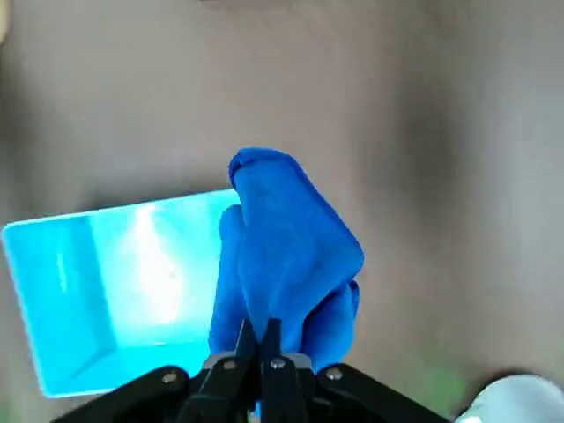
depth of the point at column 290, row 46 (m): 0.476
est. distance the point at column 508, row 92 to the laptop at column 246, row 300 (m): Not in this picture.
